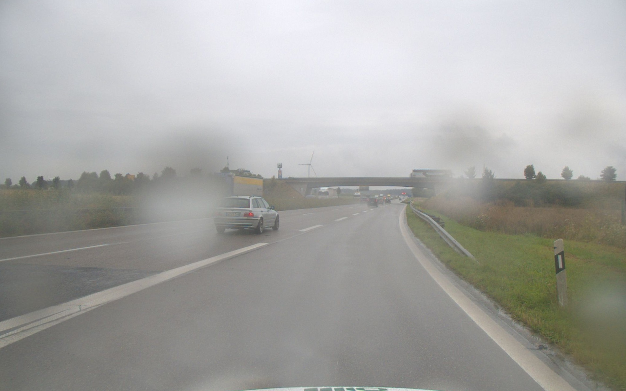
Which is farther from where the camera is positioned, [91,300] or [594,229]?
[594,229]

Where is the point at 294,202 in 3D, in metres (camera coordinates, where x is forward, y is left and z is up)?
(60.79, 2.76, -1.12)

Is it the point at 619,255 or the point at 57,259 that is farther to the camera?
the point at 619,255

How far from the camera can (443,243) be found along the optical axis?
17.5 metres

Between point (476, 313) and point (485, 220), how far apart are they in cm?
2430

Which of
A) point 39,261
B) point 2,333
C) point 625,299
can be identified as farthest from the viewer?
point 39,261

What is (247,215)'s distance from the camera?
18588mm

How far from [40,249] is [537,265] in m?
12.5

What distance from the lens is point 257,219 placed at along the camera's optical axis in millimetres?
20208

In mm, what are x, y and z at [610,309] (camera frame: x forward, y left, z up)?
(7562, -4199, -1601)

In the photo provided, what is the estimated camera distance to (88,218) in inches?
836

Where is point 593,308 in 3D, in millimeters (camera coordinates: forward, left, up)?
(7154, -3736, -1501)

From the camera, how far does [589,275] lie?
11062 millimetres

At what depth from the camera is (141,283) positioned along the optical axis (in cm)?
858

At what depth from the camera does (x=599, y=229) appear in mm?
21921

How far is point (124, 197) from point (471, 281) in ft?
68.4

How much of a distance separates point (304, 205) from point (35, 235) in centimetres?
4989

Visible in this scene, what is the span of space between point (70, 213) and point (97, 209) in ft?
6.26

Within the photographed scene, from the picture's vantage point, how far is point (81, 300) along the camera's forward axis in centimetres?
714

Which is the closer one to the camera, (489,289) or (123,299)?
(123,299)

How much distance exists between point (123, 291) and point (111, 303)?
909mm

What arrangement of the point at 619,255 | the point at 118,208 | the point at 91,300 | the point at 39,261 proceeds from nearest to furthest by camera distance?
the point at 91,300, the point at 39,261, the point at 619,255, the point at 118,208

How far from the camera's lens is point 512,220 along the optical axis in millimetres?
27500
